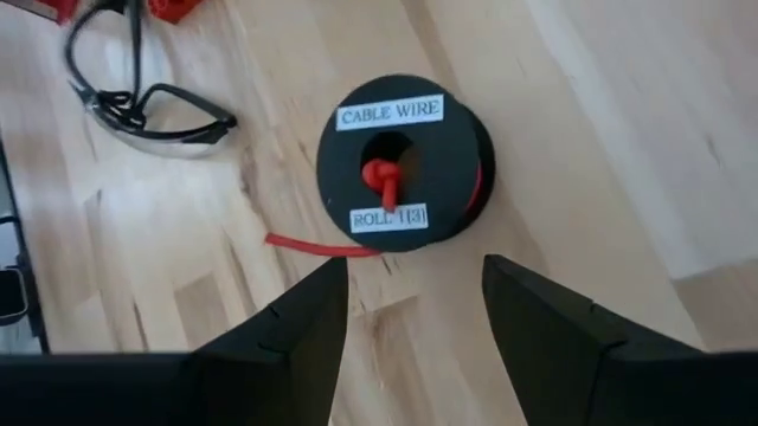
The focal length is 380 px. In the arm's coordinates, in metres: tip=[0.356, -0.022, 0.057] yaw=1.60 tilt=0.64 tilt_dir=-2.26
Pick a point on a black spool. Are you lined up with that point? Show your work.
Black spool: pixel (445, 136)
Spot straight below the gripper: (472, 258)
Offset right in the picture ≈ 0.000 m
Offset up in the picture ≈ 0.045 m
Picture right, in the arm's axes = (cos(yaw), sin(yaw)) = (cos(1.60), sin(1.60)) = (-0.029, 1.000)
Picture up, in the arm's axes = (-sin(yaw), cos(yaw)) = (-1.000, -0.029)
Move = offset right · picture right + offset up · picture up = 0.000 · (-0.029, 1.000) + 0.045 · (-1.000, -0.029) = (-0.045, -0.001) m
Target = tip + move = (0.356, -0.022) + (-0.045, -0.001) = (0.311, -0.023) m
Distance to move = √((-0.045)² + (-0.001)²) = 0.045 m
Lined up (within 0.02 m)? 0.045 ≥ 0.02, so no
